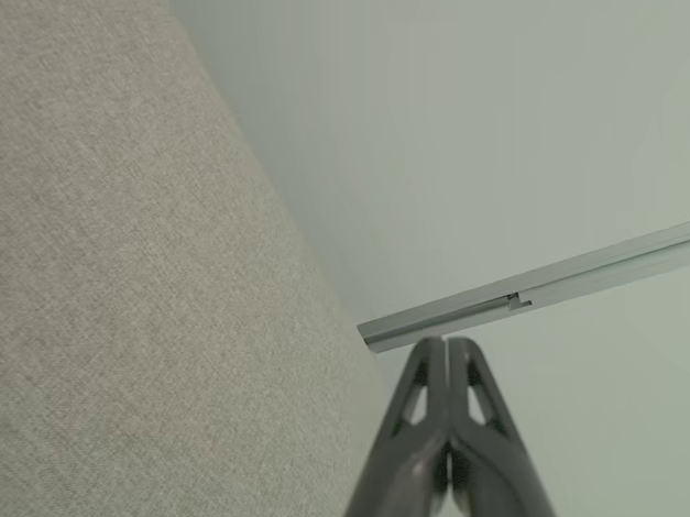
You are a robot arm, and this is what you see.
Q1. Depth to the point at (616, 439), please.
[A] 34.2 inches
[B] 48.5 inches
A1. [A]

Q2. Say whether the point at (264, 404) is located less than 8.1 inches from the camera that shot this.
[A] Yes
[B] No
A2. [B]

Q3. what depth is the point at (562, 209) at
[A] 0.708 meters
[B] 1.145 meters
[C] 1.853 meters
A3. [A]

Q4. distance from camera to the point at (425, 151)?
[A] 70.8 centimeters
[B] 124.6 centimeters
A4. [A]

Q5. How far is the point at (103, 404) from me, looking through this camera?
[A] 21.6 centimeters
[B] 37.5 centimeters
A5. [A]

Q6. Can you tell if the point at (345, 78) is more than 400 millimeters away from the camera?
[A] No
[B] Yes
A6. [B]

